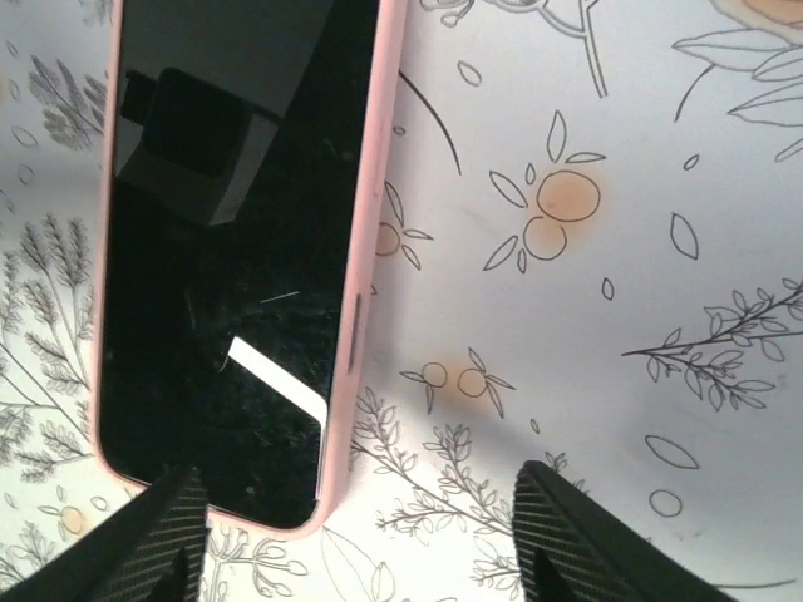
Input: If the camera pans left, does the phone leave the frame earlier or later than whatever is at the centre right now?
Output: later
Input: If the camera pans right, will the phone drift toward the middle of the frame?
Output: no
